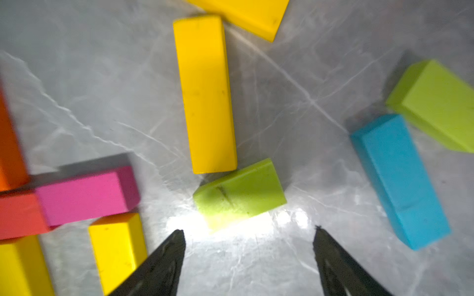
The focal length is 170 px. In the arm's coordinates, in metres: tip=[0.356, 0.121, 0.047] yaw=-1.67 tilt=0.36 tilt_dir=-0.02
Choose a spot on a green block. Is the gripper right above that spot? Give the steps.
Green block: pixel (246, 193)
Going straight down, the gripper lands at: (244, 218)
Error right in the image: about 0.001 m
Error up in the image: about 0.017 m
Image right, in the arm's axes = (cos(yaw), sin(yaw)) = (cos(-1.67), sin(-1.67)) = (-0.099, -0.995)
Image up, in the arm's axes = (-sin(yaw), cos(yaw)) = (0.995, -0.099)
Move = error right * image right + error up * image up = 0.001 * (-0.099, -0.995) + 0.017 * (0.995, -0.099) = (0.017, -0.003) m
Goal = tip + move = (0.356, 0.121) + (0.017, -0.003) = (0.373, 0.118) m
Length of the move = sqrt(0.017^2 + (-0.003)^2) = 0.017 m
Lined up (within 0.02 m)? 0.017 < 0.02, so yes
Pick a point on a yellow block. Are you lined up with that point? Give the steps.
Yellow block: pixel (200, 37)
Going straight down, the gripper lands at: (244, 218)
Error right in the image: about -0.028 m
Error up in the image: about 0.111 m
Image right, in the arm's axes = (cos(yaw), sin(yaw)) = (cos(-1.67), sin(-1.67)) = (-0.099, -0.995)
Image up, in the arm's axes = (-sin(yaw), cos(yaw)) = (0.995, -0.099)
Move = error right * image right + error up * image up = -0.028 * (-0.099, -0.995) + 0.111 * (0.995, -0.099) = (0.113, 0.017) m
Goal = tip + move = (0.356, 0.121) + (0.113, 0.017) = (0.469, 0.138) m
Length of the move = sqrt(0.113^2 + 0.017^2) = 0.114 m
Lined up (within 0.02 m)? 0.114 >= 0.02, so no
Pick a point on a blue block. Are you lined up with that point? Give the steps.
Blue block: pixel (382, 142)
Going straight down, the gripper lands at: (244, 218)
Error right in the image: about 0.091 m
Error up in the image: about 0.051 m
Image right, in the arm's axes = (cos(yaw), sin(yaw)) = (cos(-1.67), sin(-1.67)) = (-0.099, -0.995)
Image up, in the arm's axes = (-sin(yaw), cos(yaw)) = (0.995, -0.099)
Move = error right * image right + error up * image up = 0.091 * (-0.099, -0.995) + 0.051 * (0.995, -0.099) = (0.042, -0.096) m
Goal = tip + move = (0.356, 0.121) + (0.042, -0.096) = (0.398, 0.025) m
Length of the move = sqrt(0.042^2 + (-0.096)^2) = 0.105 m
Lined up (within 0.02 m)? 0.105 >= 0.02, so no
